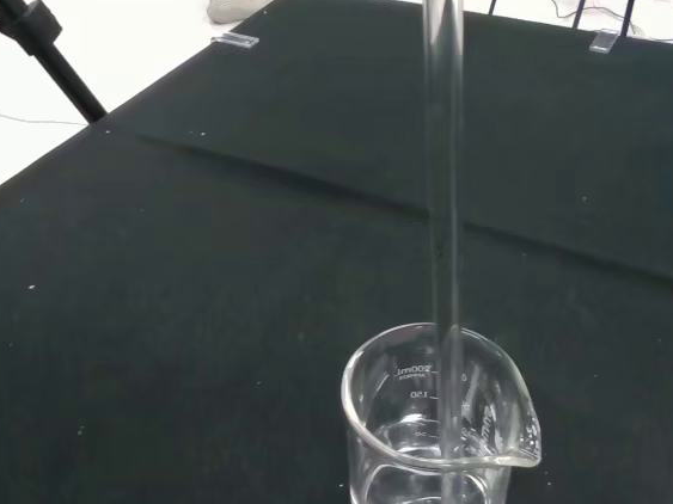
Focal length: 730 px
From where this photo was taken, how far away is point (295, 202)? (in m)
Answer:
Roughly 0.527 m.
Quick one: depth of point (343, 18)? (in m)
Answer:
It's 0.768 m away.
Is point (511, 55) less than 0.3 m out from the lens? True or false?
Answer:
false
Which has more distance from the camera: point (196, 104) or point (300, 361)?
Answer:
Point (196, 104).
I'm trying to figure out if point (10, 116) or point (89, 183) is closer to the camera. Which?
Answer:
Point (89, 183) is closer to the camera.
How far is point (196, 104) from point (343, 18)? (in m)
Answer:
It's about 0.215 m.
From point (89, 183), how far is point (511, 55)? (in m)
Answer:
0.398 m
